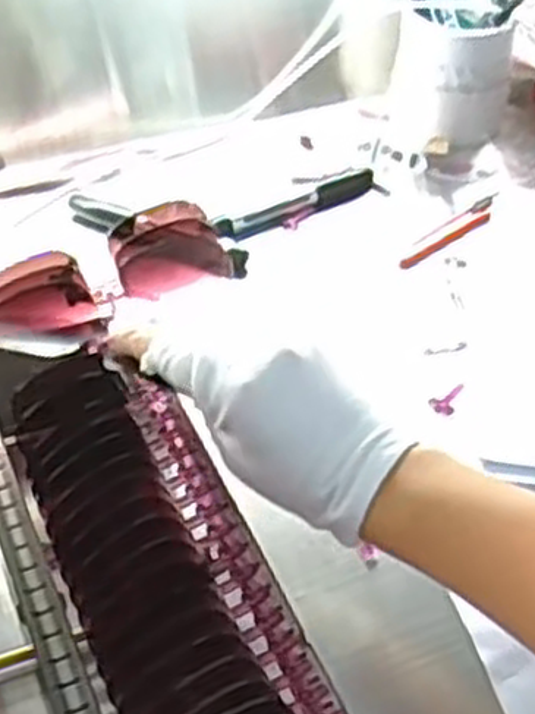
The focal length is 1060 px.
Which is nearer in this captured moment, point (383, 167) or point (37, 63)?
point (383, 167)

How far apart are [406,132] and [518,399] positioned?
0.33 m

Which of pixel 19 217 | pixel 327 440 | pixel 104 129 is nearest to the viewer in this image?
pixel 327 440

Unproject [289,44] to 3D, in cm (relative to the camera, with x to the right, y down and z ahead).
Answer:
(1.9, -25.8, 91.6)

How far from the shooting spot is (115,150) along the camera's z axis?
0.80 metres

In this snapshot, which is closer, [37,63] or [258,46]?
[258,46]

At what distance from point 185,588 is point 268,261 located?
0.35m

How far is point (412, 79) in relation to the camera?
2.795 ft

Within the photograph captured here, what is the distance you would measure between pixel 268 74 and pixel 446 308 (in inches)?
13.44

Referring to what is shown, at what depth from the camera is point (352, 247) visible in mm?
745

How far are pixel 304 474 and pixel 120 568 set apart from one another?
85 millimetres

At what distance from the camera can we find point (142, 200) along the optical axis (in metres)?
0.77

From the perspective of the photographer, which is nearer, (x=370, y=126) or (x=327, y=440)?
(x=327, y=440)

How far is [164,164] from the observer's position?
2.594 ft

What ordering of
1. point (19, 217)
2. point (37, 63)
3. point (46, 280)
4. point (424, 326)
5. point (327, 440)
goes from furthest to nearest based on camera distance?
1. point (37, 63)
2. point (19, 217)
3. point (424, 326)
4. point (46, 280)
5. point (327, 440)

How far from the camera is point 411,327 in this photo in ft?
2.19

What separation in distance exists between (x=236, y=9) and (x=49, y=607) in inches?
24.65

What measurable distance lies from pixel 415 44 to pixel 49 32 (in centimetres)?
34.2

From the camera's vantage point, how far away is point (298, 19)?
0.91 meters

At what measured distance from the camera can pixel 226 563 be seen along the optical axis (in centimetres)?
42.6

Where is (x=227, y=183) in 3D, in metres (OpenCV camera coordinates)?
(-0.028, -0.125, 0.793)

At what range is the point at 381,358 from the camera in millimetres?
643

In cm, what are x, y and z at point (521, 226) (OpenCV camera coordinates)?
(17.4, -8.9, 73.6)
